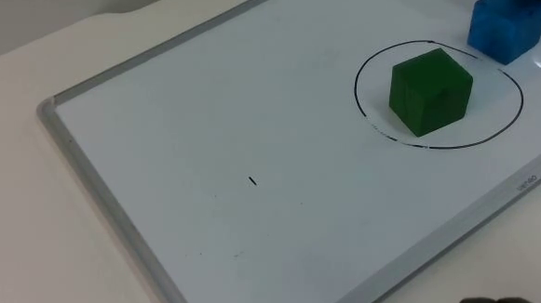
> The green cube at 430,91 width?
roughly 2.9 inches
> What's the camera's distance to the green cube at 430,91?
roughly 19.0 inches
> how far is it the blue cube at 508,23 to the green cube at 430,91
roughly 5.0 inches
